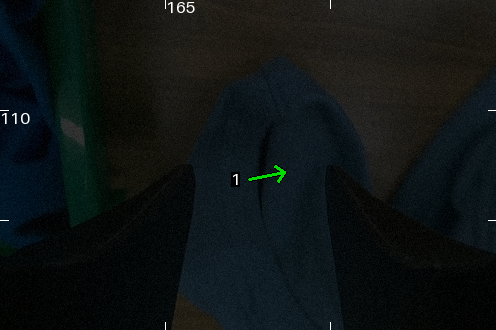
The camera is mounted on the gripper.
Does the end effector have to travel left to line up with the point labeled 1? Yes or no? no
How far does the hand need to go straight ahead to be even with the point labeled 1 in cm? ~2.6 cm
